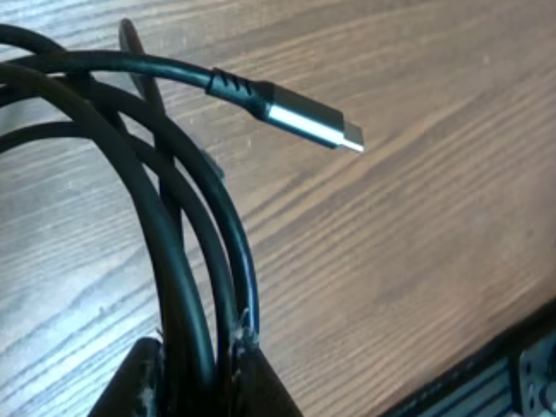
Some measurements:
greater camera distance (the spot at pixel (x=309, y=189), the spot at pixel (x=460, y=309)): the spot at pixel (x=460, y=309)
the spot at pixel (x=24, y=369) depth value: 11.1 in
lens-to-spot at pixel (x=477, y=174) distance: 16.9 in
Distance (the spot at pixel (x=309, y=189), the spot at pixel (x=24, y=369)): 7.6 in
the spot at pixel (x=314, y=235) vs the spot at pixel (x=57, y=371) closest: the spot at pixel (x=57, y=371)
